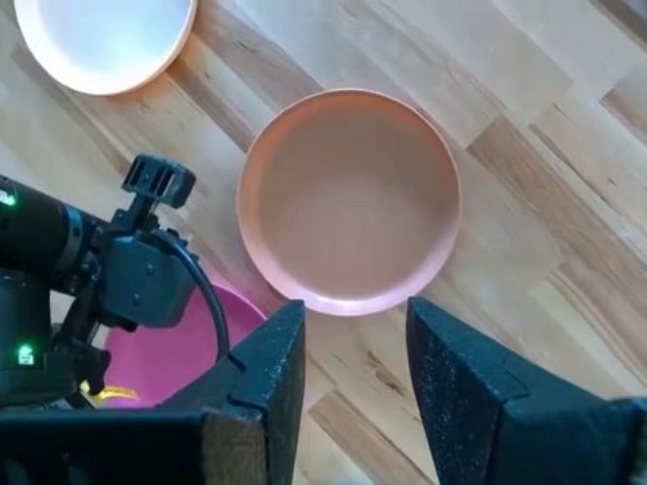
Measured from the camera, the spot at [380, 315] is three hundred eighty-four millimetres away.
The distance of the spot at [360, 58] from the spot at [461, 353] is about three hundred thirty-five millimetres.
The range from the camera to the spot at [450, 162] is three hundred forty-six millimetres.
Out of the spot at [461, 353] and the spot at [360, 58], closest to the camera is the spot at [461, 353].
